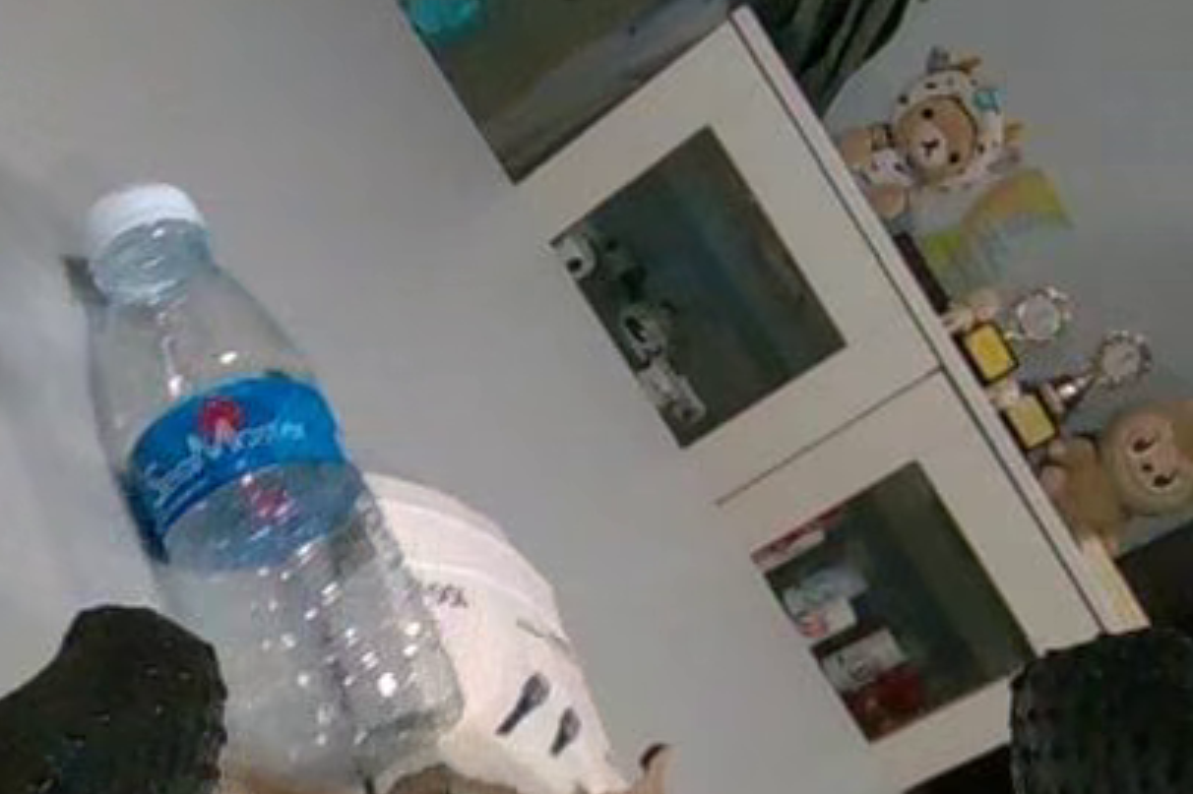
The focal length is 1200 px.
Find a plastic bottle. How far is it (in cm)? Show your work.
Position in the image: (255, 577)
Opposite edges: (141, 538), (345, 453)
Span in pixels = √((345 − 141)² + (538 − 453)²) = 221 px
Physical span ≈ 5.2 cm
Distance = focal length × physical span / span in pixels = 1200 × 5.2 / 221 = 28.2 cm
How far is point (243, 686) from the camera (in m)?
0.264
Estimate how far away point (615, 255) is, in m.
1.094
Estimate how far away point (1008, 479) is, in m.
1.069
